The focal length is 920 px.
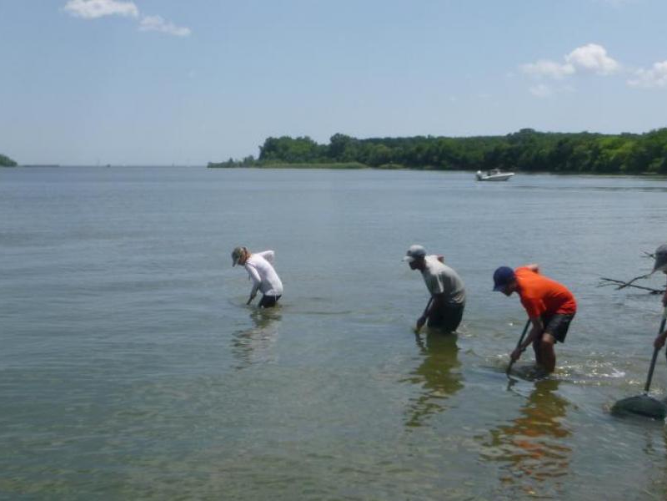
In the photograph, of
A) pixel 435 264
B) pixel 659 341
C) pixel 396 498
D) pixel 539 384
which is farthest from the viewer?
pixel 435 264

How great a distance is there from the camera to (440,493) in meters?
8.09

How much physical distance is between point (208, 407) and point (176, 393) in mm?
794

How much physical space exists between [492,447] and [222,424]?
2902 millimetres

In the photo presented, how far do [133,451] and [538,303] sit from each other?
16.5 ft

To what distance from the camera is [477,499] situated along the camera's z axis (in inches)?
312

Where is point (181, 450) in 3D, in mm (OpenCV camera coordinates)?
(-1528, 2005, 9164)

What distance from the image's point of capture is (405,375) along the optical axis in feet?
40.6

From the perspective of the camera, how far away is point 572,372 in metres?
12.4

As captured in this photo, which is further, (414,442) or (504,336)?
(504,336)

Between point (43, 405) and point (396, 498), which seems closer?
point (396, 498)

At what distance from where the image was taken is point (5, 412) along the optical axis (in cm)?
1042

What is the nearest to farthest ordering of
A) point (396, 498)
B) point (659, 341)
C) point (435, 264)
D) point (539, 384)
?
point (396, 498), point (659, 341), point (539, 384), point (435, 264)

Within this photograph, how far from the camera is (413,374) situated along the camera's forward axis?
12.4 m

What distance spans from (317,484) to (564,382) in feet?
15.6

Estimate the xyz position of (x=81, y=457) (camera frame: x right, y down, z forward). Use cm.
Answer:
(-248, 203, 892)

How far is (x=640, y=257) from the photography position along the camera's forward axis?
28.8 metres

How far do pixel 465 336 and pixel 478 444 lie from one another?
18.2 feet

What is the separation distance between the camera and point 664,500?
311 inches

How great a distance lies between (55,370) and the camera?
12.5 meters

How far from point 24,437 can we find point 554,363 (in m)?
6.61

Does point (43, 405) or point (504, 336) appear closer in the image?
point (43, 405)

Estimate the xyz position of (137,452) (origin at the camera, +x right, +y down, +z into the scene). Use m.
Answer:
(-1.96, 2.02, 9.10)
